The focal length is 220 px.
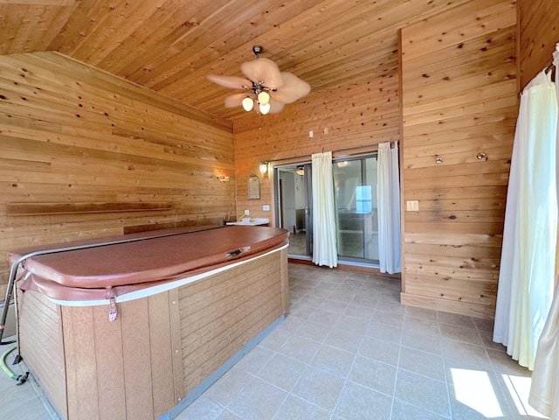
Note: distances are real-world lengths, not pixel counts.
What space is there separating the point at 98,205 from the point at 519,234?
448cm

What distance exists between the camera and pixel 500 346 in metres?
1.85

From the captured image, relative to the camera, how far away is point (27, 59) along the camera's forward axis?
2.46 metres

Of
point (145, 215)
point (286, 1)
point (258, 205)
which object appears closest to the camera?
point (286, 1)

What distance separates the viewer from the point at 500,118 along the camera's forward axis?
84.2 inches

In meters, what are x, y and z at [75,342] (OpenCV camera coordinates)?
(-0.95, 0.62, 1.03)

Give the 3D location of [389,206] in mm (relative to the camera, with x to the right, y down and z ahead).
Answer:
(1765, -49, 3498)

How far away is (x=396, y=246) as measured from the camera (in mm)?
3508

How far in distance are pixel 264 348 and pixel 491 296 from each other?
2359 millimetres

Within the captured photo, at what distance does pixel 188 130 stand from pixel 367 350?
4385 mm

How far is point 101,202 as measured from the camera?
9.92 feet

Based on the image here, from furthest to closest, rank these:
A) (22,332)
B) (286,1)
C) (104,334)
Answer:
1. (286,1)
2. (22,332)
3. (104,334)

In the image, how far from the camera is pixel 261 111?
2551 mm

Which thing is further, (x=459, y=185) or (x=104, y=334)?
(x=459, y=185)

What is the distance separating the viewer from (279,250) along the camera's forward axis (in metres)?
2.27

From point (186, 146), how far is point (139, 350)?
3.76 m

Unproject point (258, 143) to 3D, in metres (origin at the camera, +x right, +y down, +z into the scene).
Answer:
(-0.46, -1.48, 4.92)

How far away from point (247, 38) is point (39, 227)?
3.27 metres

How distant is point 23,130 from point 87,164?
0.62m

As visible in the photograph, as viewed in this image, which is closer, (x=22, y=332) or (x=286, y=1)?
(x=22, y=332)

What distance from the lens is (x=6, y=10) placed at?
6.01ft

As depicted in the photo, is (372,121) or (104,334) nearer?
(104,334)

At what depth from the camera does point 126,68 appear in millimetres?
3047
